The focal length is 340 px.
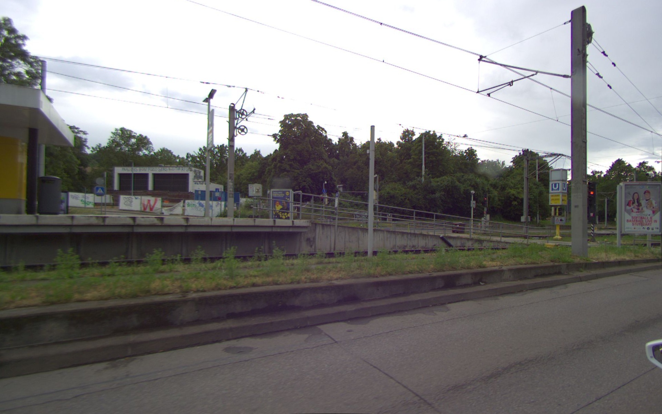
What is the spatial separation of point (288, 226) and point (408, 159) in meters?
45.3

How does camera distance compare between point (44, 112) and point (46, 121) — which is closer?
point (44, 112)

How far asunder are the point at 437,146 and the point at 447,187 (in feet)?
41.5

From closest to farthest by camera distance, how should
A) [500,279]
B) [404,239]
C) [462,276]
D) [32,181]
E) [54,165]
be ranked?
1. [462,276]
2. [500,279]
3. [32,181]
4. [404,239]
5. [54,165]

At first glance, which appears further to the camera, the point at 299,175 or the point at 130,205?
the point at 130,205

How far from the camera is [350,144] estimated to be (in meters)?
63.8

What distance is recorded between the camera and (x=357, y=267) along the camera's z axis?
6.06 m

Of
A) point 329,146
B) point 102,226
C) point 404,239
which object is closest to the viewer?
point 102,226

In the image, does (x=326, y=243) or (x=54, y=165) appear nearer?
(x=326, y=243)

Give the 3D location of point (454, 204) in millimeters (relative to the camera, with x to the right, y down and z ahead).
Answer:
(15621, -644, 43949)

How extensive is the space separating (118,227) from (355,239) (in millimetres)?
7408

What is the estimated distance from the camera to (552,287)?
701 centimetres

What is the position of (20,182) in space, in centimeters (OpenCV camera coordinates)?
(-866, -72, 938)

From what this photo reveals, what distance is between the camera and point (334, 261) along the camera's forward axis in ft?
20.2

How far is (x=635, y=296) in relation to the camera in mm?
6335

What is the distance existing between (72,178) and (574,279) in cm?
9270

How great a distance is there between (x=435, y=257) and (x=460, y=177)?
39.7 metres

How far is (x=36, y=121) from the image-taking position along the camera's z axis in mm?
8949

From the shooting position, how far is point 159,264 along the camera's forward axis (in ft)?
18.0

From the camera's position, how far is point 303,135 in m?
39.6

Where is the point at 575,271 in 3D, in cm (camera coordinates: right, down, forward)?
(590, 146, 828)

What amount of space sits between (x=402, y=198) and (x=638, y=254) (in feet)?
90.3

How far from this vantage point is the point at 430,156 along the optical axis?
166ft
